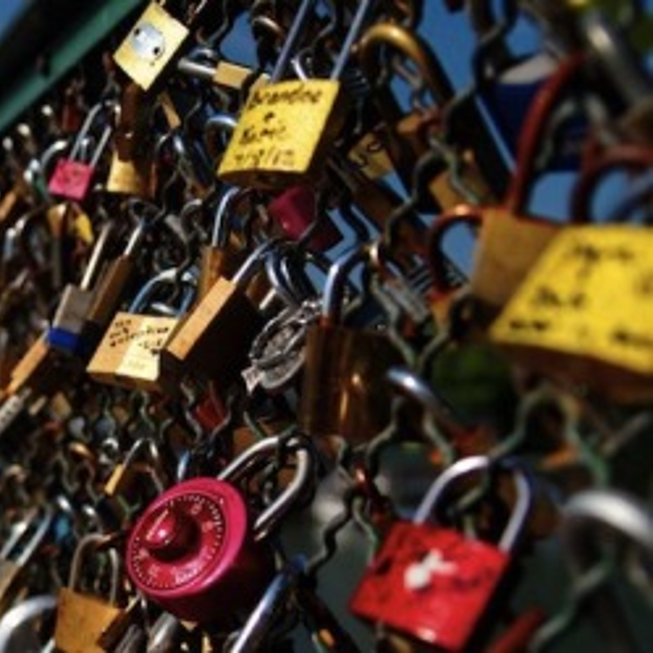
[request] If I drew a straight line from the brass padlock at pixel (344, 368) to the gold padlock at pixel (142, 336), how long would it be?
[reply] The segment joining the brass padlock at pixel (344, 368) and the gold padlock at pixel (142, 336) has a length of 0.176m.
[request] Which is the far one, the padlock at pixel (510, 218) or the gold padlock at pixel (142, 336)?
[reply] For the padlock at pixel (510, 218) versus the gold padlock at pixel (142, 336), the deeper object is the gold padlock.
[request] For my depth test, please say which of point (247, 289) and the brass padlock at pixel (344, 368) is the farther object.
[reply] Given point (247, 289) and the brass padlock at pixel (344, 368), the farther one from the lens is point (247, 289).
